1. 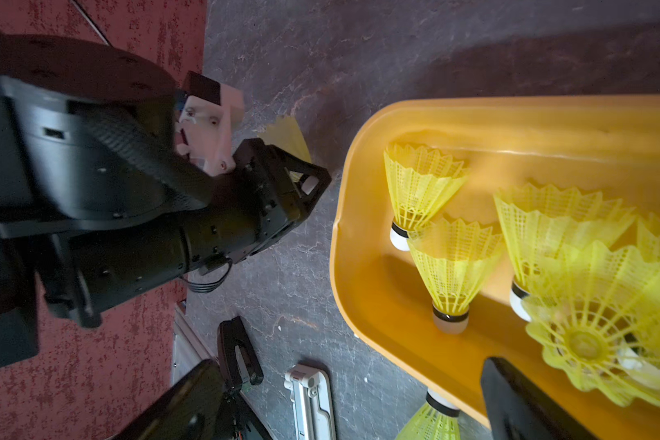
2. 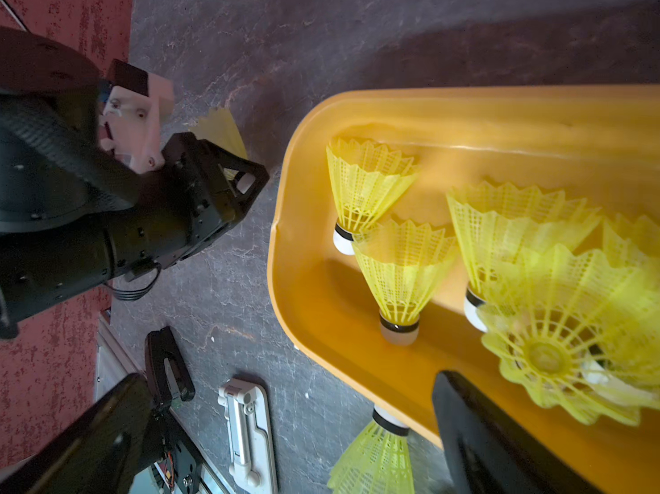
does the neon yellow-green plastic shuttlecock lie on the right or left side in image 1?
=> Right
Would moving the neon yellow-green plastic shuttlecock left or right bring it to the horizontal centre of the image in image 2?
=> Left
